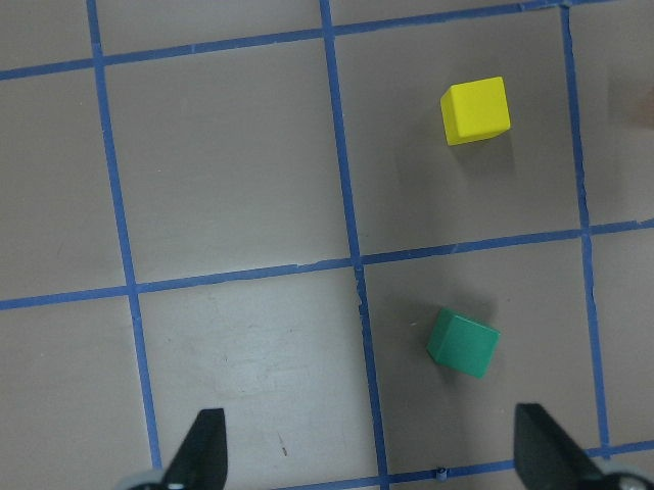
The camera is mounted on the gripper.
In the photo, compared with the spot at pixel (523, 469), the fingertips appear higher.
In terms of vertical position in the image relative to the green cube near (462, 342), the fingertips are further down.
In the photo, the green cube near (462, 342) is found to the right of the gripper.
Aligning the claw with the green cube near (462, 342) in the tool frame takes 11.2 cm right and 6.7 cm down.
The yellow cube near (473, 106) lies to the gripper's right.
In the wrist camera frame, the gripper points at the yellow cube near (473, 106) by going up.
